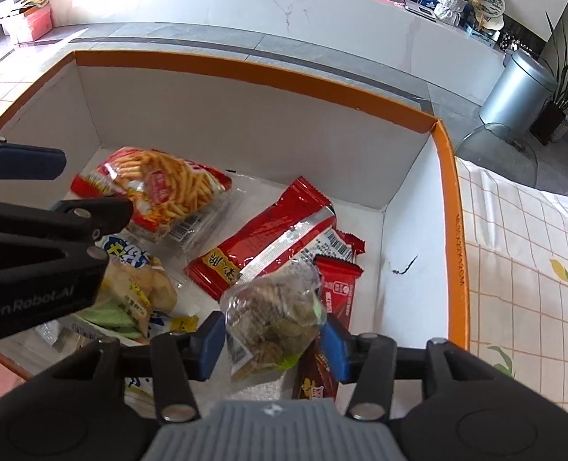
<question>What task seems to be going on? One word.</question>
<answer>Picking</answer>
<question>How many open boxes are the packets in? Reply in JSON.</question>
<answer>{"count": 1}</answer>
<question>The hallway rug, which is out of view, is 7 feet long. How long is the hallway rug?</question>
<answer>7 feet</answer>
<question>Less than 50 centimetres between the lens and the surface at (376, 302)?</question>
<answer>Yes</answer>
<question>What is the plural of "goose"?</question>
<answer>Geese</answer>
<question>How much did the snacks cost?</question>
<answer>The photo doesn't show what the snacks cost.</answer>
